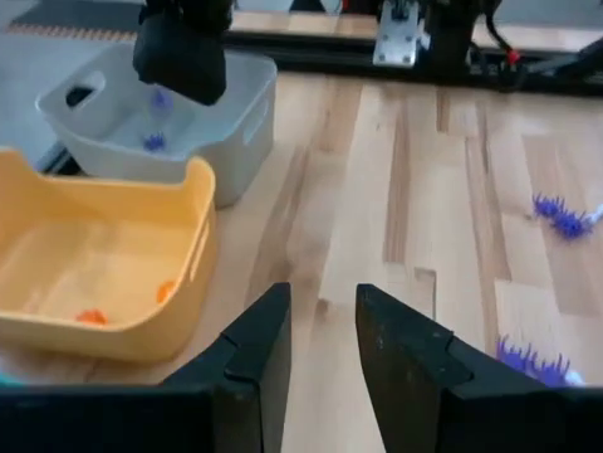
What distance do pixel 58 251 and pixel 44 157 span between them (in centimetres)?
11.8

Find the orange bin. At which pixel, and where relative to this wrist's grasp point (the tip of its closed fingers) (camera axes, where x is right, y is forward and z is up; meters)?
[34, 239], offset (-0.239, 0.234, 0.009)

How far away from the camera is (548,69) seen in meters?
0.469

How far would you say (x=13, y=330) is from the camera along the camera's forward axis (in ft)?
0.766

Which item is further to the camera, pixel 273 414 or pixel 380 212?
pixel 380 212

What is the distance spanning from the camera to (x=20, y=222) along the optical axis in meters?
0.340

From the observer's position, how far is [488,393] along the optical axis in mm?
55

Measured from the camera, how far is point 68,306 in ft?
0.995

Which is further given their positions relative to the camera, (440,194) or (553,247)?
(440,194)

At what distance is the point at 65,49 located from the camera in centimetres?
241.6

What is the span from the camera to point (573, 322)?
296mm

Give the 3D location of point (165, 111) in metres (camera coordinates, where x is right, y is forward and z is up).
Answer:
(-0.159, 0.467, 0.133)

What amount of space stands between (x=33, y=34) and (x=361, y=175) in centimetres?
307.0

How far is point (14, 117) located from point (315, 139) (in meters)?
2.146

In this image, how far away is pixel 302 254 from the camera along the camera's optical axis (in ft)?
1.113

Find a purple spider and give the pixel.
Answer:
(532, 364)

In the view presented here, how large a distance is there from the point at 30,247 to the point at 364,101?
0.378 meters

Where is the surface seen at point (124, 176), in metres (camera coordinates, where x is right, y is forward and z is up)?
(-0.160, 0.362, 0.045)

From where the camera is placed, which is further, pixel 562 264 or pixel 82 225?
pixel 82 225
